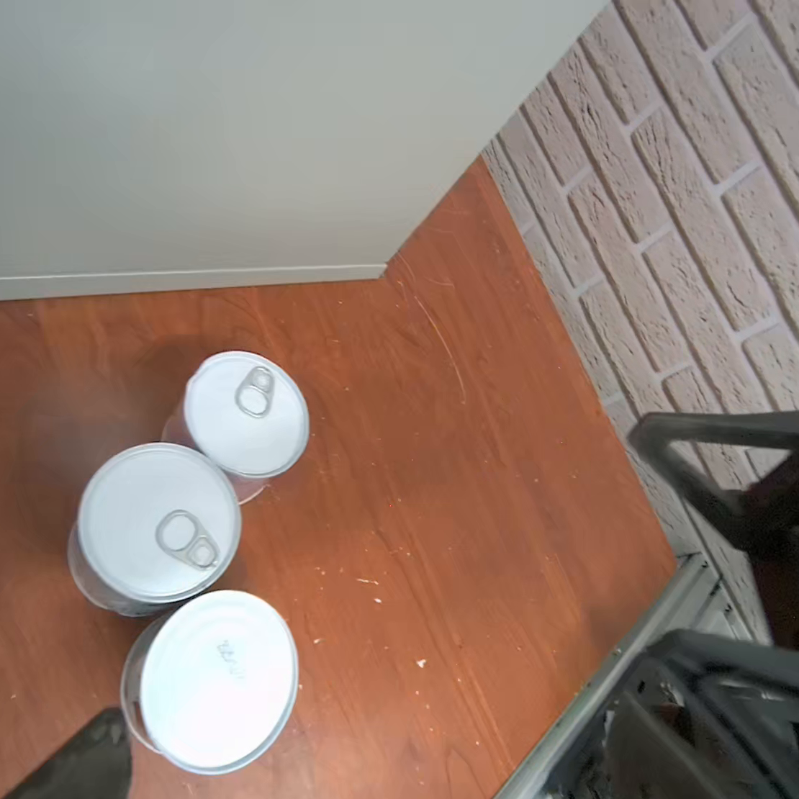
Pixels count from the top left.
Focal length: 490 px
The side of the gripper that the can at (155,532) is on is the left.
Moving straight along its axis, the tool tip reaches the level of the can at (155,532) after 14 centimetres.
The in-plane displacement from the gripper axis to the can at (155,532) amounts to 10 centimetres to the left and 5 centimetres down.
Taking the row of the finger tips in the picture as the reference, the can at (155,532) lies above it.
